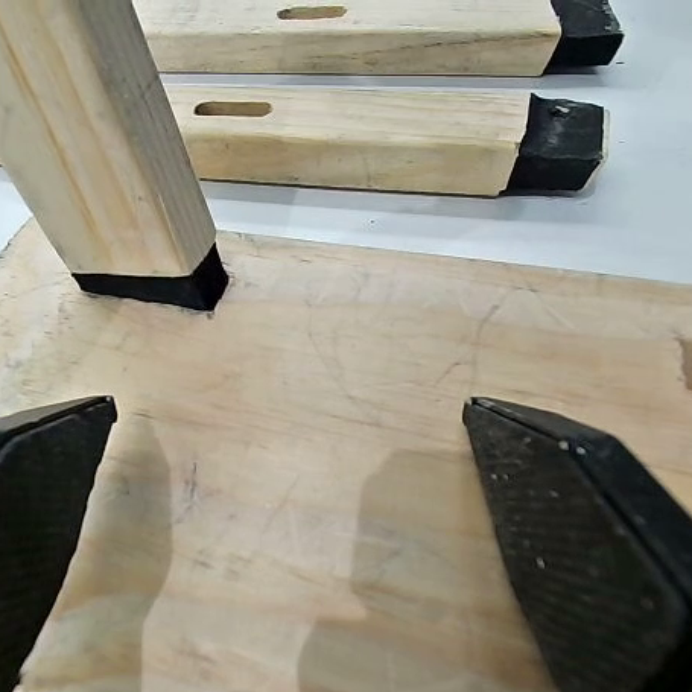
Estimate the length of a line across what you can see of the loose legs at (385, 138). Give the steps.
Actual size: about 3.4 cm
Edges: (384, 190), (387, 88)
Apparent size = sqrt((387 - 384)^2 + (190 - 88)^2) = 102 px
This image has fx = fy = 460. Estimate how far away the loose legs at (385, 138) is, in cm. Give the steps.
Distance = focal length * actual size / apparent size = 460 * 3.4 / 102 = 15.3 cm
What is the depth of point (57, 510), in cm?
7.8
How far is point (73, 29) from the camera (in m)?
0.080
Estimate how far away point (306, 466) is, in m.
0.100
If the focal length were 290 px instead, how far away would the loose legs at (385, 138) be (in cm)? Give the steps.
Distance = focal length * actual size / apparent size = 290 * 3.4 / 102 = 9.7 cm
